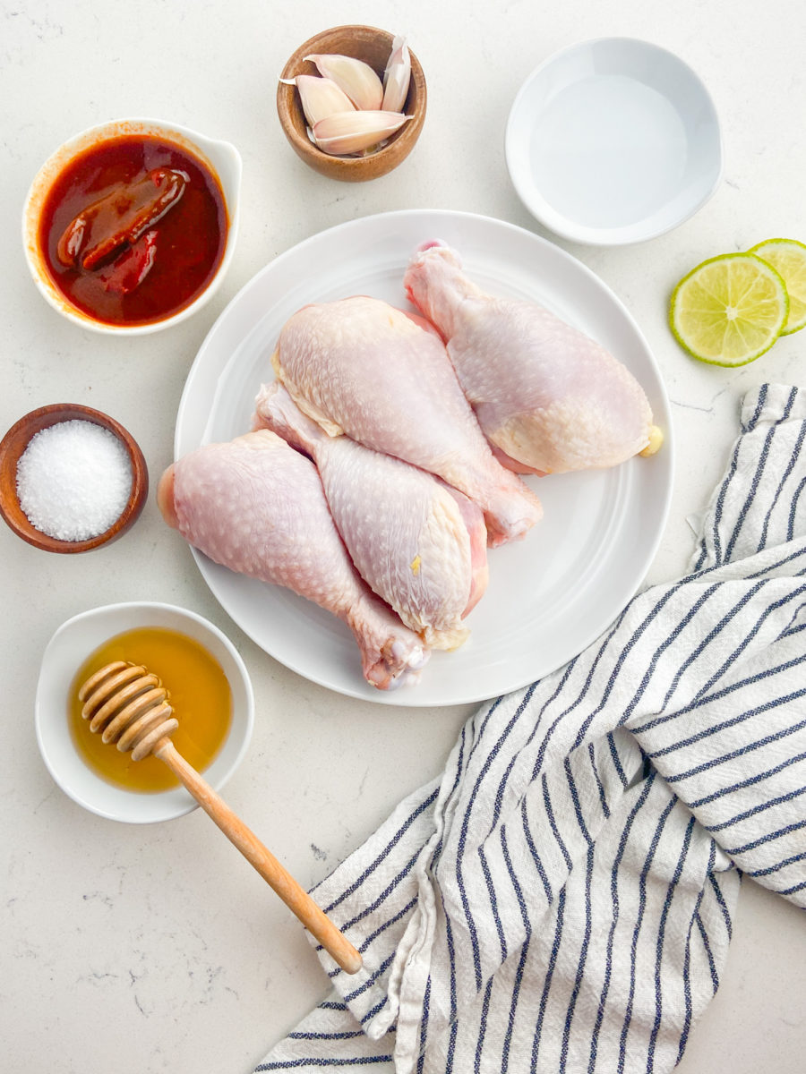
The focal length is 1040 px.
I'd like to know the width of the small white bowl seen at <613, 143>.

around 92 millimetres

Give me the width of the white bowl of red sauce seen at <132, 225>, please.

around 90 millimetres

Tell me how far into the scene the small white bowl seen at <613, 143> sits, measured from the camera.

around 468 millimetres

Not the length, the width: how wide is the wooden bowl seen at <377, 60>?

around 63 millimetres

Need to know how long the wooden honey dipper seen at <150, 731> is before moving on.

around 167 millimetres

